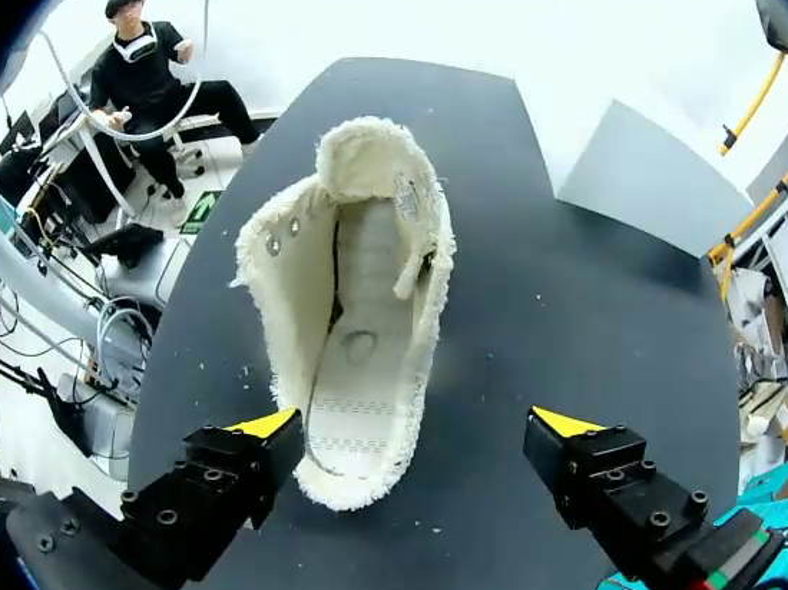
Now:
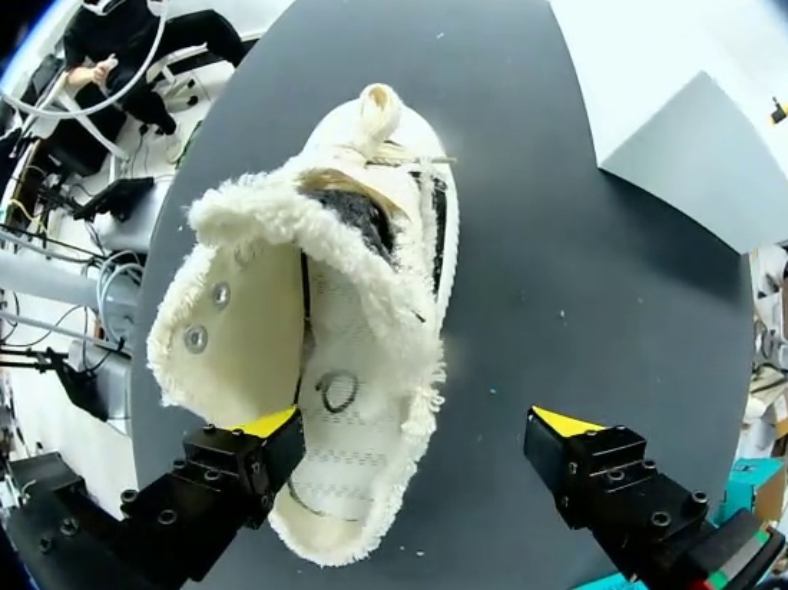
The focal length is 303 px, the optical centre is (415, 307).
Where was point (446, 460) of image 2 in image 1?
[455, 419]
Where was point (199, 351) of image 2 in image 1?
[271, 256]
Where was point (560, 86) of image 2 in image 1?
[524, 145]
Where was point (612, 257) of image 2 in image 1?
[575, 259]
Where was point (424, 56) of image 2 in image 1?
[420, 126]
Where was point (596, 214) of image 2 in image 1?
[558, 230]
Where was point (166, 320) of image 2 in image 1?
[260, 219]
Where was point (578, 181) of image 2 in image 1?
[540, 209]
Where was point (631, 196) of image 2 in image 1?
[588, 219]
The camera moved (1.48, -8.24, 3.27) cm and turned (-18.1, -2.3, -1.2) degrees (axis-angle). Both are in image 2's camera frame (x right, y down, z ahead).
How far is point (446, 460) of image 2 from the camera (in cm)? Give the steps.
In image 1: (455, 419)
Lens distortion: too large to triangulate
Depth by eye ≈ 16.9 cm
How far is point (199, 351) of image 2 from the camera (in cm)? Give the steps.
In image 1: (271, 256)
Lens distortion: too large to triangulate
Depth by eye ≈ 8.8 cm
